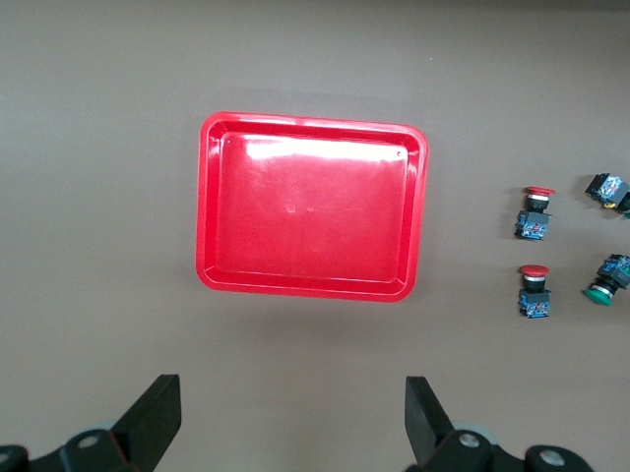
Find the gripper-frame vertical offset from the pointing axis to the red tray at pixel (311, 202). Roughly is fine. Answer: 8 cm up.
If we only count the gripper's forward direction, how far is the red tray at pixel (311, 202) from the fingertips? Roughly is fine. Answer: Approximately 43 cm.
